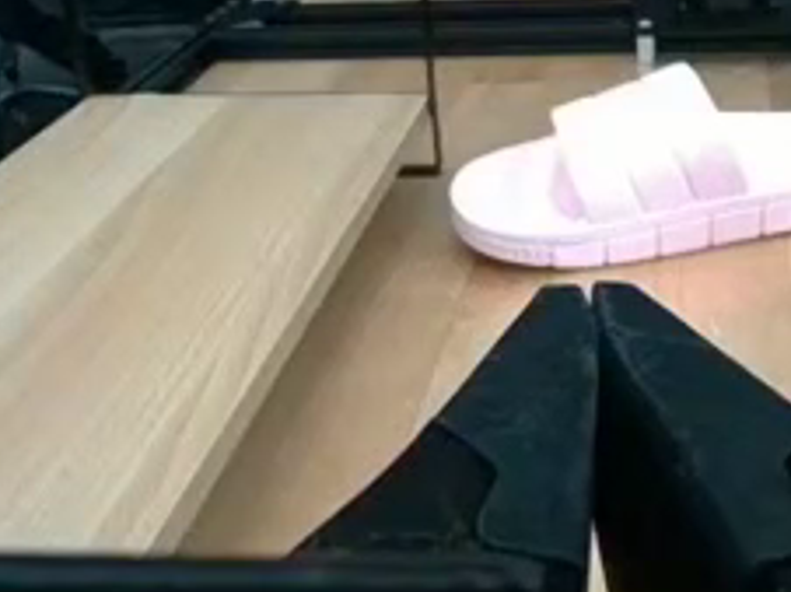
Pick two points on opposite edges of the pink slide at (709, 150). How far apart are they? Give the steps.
Actual span ~ 8.7 cm
Opposite edges: (695, 75), (727, 244)
Span in the image = sqrt((727 - 695)**2 + (244 - 75)**2) = 172 px
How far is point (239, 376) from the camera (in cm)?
38.1
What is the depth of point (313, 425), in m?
0.432
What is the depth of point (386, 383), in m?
0.456
